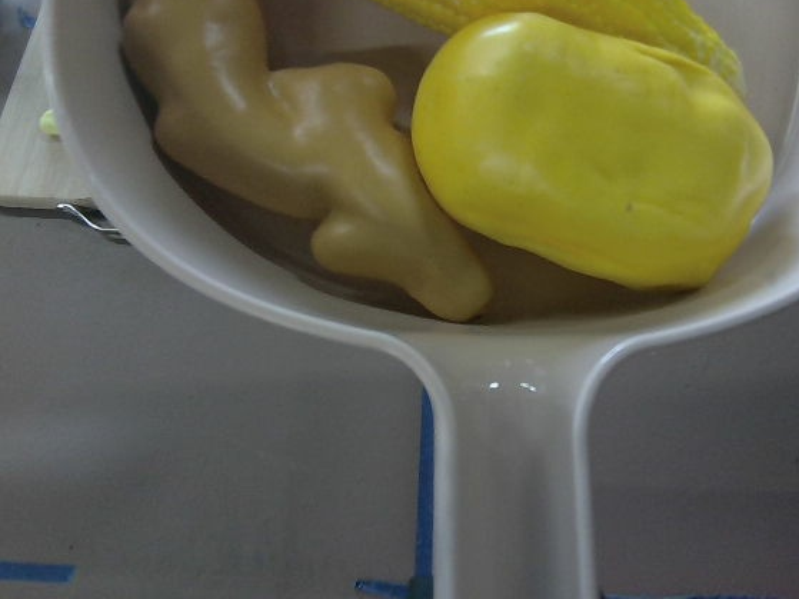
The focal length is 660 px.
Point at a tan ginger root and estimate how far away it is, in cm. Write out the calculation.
Pixel: (303, 142)
Edges: (244, 198), (362, 66)
Size in the image = sqrt((362 - 244)^2 + (198 - 66)^2) = 177 px
Actual size: about 4.6 cm
Depth = focal length * actual size / size in the image = 660 * 4.6 / 177 = 17.2 cm
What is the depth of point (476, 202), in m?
0.15
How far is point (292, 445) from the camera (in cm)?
40.4
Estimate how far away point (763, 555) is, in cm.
36.6
